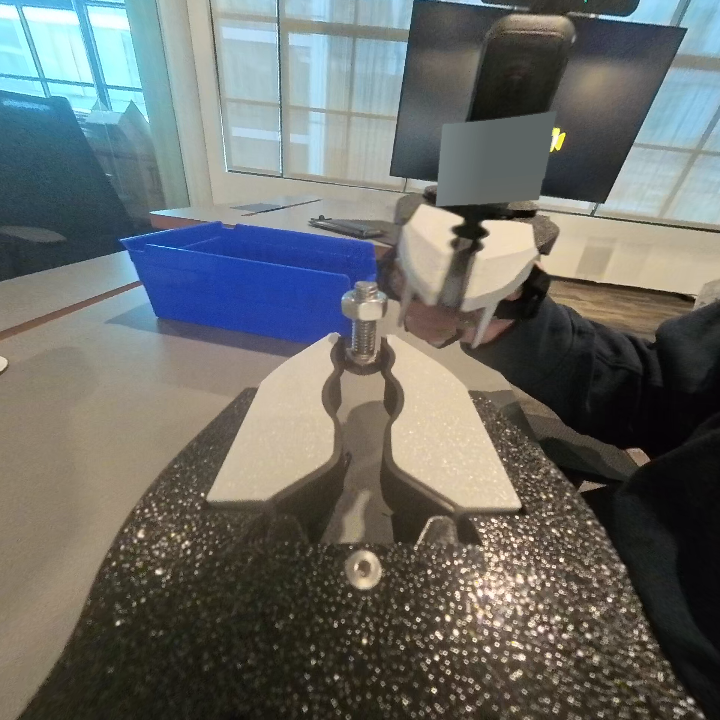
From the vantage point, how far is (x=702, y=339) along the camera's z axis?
0.251 meters

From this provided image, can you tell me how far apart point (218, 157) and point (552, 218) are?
3.998 metres

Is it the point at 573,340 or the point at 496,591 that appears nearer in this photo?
the point at 496,591

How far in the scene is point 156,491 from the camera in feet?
0.214

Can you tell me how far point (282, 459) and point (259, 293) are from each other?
32.9 cm

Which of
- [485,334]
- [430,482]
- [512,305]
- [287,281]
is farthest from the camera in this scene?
[287,281]

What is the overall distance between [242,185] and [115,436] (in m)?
4.411

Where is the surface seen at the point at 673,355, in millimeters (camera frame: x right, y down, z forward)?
(269, -4, 260)

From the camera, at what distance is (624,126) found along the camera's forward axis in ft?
6.763

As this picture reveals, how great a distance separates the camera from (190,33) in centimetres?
314.8

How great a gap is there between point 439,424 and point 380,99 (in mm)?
4240

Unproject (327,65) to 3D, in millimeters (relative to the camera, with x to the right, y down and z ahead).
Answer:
(-337, -3098, 3177)

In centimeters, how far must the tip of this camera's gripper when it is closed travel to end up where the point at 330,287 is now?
21.5

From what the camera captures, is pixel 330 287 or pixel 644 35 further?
pixel 644 35

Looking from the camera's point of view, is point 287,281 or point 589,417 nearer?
point 589,417

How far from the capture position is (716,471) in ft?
0.633

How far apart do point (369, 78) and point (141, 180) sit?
269.9cm

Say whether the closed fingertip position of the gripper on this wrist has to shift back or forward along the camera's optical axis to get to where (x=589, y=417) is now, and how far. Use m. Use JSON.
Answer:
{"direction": "forward", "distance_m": 0.140}

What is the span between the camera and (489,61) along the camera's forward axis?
0.533ft

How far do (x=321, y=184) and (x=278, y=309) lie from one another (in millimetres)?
3964

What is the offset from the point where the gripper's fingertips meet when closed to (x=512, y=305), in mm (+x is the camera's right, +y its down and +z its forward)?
(97, -26, 49)

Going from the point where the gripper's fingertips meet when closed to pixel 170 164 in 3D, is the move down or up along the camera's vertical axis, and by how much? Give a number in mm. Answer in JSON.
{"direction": "up", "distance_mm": 2250}

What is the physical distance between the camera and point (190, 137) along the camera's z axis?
11.438 ft

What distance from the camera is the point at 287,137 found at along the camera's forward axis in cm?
355.9

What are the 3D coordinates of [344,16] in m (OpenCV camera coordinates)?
(-0.149, -3.379, 2.973)

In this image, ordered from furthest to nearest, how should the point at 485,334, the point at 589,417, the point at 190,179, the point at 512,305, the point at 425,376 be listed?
the point at 190,179 → the point at 589,417 → the point at 485,334 → the point at 512,305 → the point at 425,376

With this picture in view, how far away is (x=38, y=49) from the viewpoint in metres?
3.302
